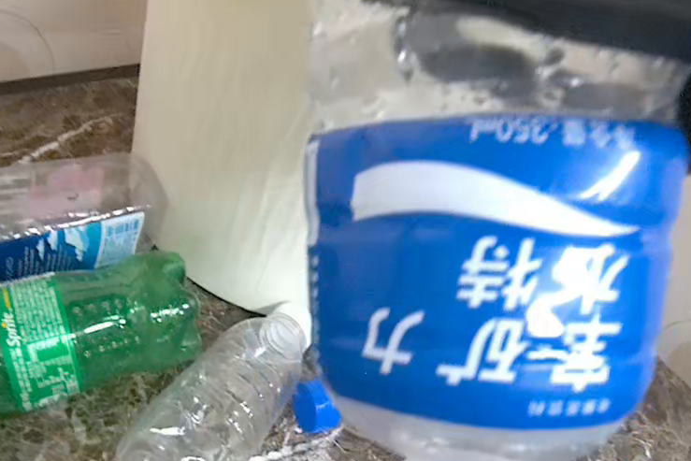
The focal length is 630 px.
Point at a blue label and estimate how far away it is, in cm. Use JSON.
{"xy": [488, 229], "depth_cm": 9.5}
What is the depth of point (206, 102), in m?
0.345
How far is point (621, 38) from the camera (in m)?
0.086
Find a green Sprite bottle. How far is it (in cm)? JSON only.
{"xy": [39, 338], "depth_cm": 30.1}
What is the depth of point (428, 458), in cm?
11.4
